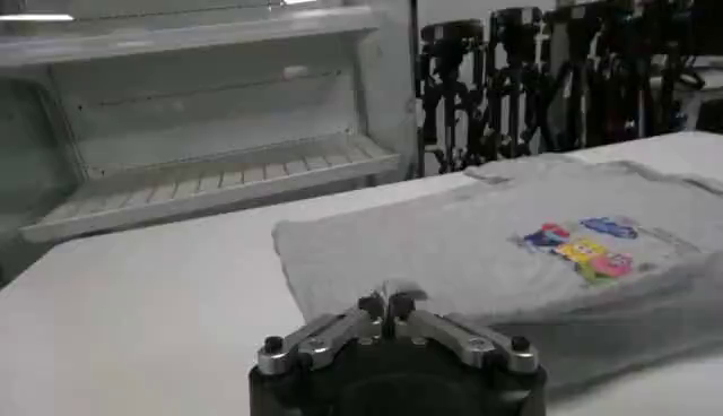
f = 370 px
<question>Range to pixel (453, 26)? Tell me briefly.</question>
<answer>About 106.5 centimetres from the camera.</answer>
<question>which is nearer, pixel (627, 132) or pixel (581, 256)
Tell me briefly.</question>
<answer>Pixel (581, 256), it seems.</answer>
<question>Can you see whether pixel (360, 163) or pixel (600, 27) is farther from the camera? Tell me briefly.</question>
<answer>It would be pixel (600, 27).</answer>
<question>how far is pixel (360, 163) from pixel (564, 105) in real life
Tell me briefly.</question>
<answer>About 95.2 centimetres apart.</answer>
<question>How far apart are pixel (453, 26) and pixel (600, 27) in real space, point to point? Tell me briefly.</question>
<answer>Approximately 60.7 centimetres.</answer>
<question>Is pixel (564, 105) nearer to the camera than pixel (29, 94), or the other way round? Tell me briefly.</question>
<answer>pixel (29, 94)</answer>
